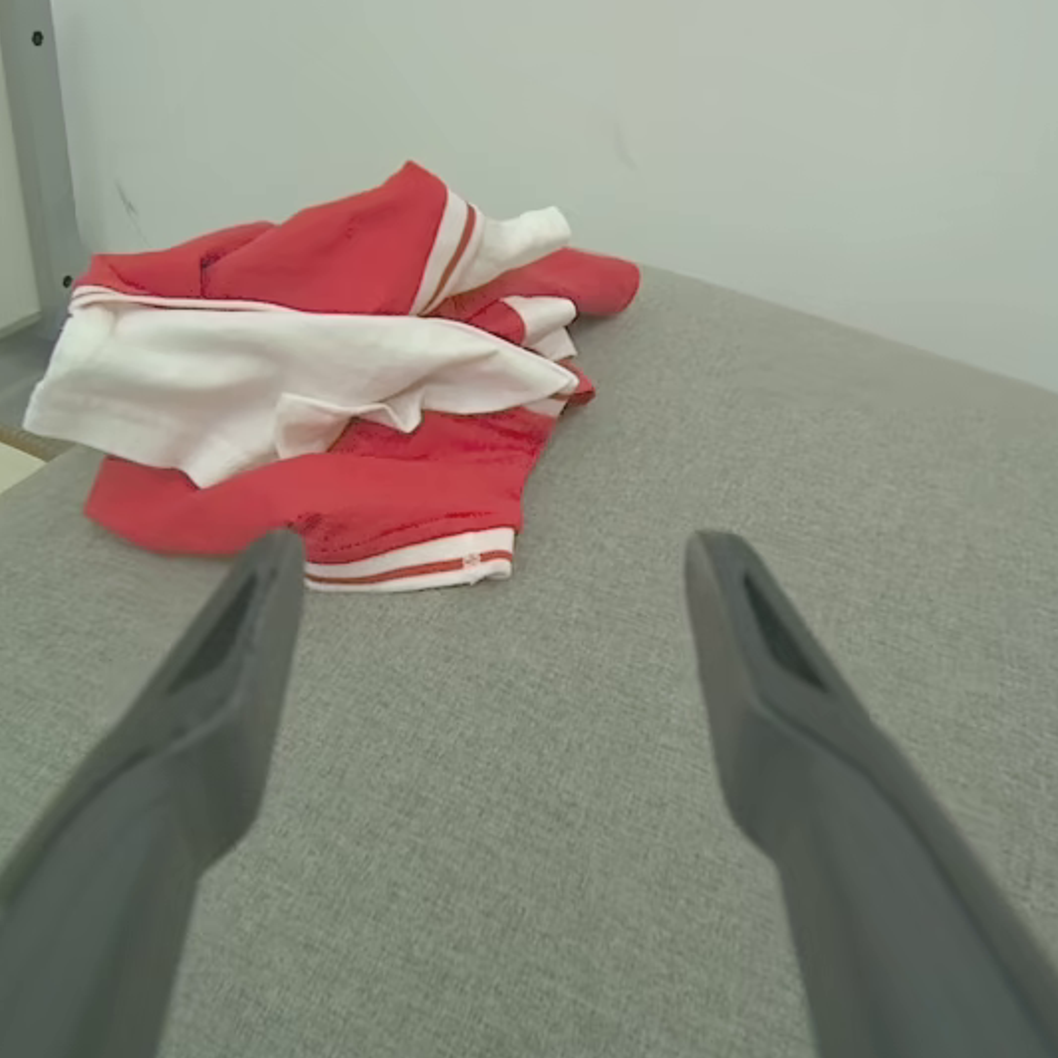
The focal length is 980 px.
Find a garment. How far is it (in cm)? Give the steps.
Pixel: (316, 374)
Endpoints: (75, 292), (546, 440)
Size in pixels = √((546 - 75)² + (440 - 292)²) = 494 px
Physical size ≈ 15.4 cm
Depth = focal length × physical size / size in pixels = 980 × 15.4 / 494 = 30.6 cm
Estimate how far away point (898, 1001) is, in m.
0.064
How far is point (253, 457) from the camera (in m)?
0.306
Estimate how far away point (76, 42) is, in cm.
82.1
